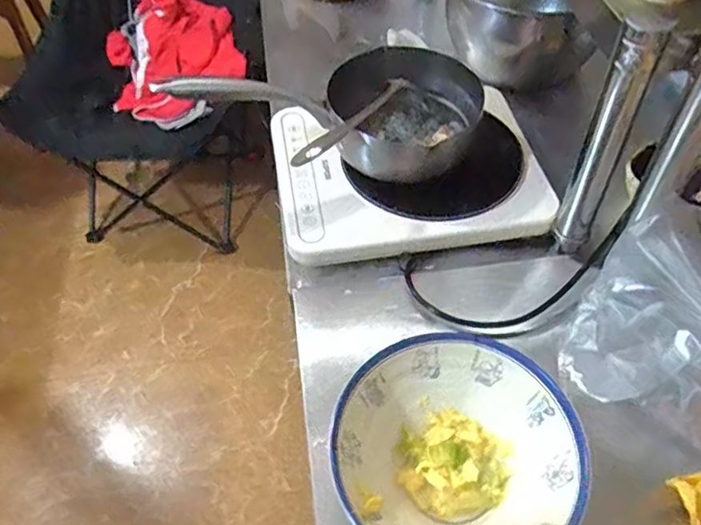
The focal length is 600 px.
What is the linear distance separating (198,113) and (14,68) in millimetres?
1040

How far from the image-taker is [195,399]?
1333mm

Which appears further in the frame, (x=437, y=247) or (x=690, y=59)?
(x=437, y=247)

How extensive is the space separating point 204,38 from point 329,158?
98.9 cm

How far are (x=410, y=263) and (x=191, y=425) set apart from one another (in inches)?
32.79

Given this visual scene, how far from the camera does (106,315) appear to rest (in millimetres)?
1426

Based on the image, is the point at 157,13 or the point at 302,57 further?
the point at 157,13

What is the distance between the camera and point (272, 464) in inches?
49.54

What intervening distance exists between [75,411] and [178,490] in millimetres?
290

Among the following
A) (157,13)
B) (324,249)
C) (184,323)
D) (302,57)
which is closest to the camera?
(324,249)

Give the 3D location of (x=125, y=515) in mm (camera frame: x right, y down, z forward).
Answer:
(-451, 507, 1206)

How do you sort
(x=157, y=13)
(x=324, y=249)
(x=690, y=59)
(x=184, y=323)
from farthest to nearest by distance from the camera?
1. (x=157, y=13)
2. (x=184, y=323)
3. (x=324, y=249)
4. (x=690, y=59)

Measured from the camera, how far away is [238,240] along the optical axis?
1.58 meters

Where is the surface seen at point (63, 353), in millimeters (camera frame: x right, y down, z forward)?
(-654, 207, 1374)

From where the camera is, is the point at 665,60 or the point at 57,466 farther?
the point at 57,466

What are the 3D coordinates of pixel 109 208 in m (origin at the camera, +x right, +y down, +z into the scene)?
(-0.624, -0.140, 1.560)

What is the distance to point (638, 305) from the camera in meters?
0.54

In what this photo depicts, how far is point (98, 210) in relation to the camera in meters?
1.56

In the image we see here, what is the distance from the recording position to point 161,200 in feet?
5.14

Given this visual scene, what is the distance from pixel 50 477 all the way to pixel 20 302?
46.1 centimetres

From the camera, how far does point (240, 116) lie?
1562mm

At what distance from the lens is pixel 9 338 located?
4.657ft

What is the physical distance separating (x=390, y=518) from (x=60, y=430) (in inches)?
41.42
